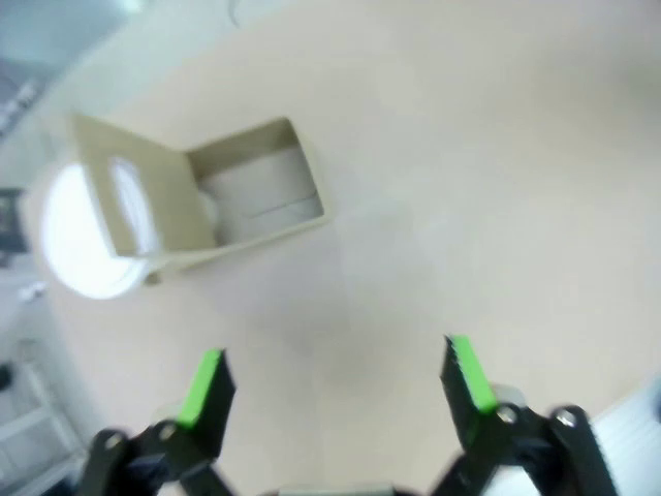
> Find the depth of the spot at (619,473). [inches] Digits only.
18.6
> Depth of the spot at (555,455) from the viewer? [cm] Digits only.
7.6
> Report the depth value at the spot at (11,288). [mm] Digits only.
1328
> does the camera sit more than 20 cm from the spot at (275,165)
yes
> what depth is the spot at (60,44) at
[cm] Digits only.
137.9
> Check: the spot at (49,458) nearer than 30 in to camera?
no
